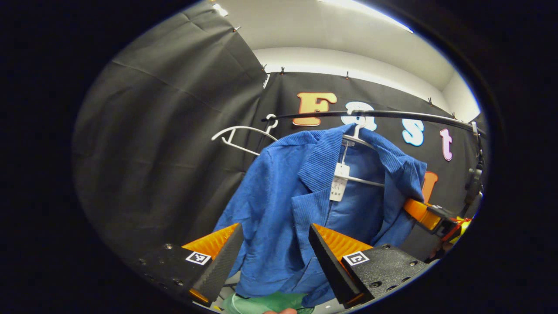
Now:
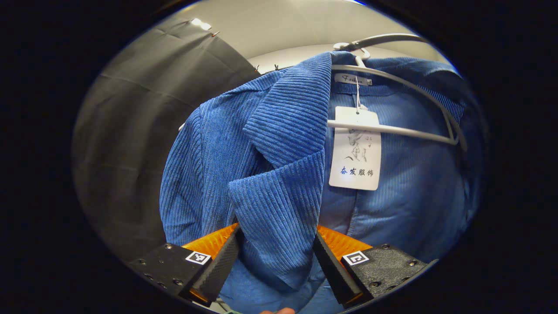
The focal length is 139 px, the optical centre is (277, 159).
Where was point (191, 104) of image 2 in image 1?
[204, 102]
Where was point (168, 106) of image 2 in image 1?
[185, 103]
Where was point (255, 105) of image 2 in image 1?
[296, 156]
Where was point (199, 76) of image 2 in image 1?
[214, 74]
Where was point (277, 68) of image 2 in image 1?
[283, 70]
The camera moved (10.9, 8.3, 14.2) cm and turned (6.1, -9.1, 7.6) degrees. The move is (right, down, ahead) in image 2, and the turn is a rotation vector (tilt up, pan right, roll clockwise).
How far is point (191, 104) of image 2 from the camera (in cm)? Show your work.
Same point in image 1: (204, 102)
Lens distortion: too large to triangulate
Depth ~ 53.0 cm
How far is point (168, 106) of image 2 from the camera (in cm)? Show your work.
Same point in image 1: (185, 103)
Lens distortion: too large to triangulate
Depth ~ 42.4 cm
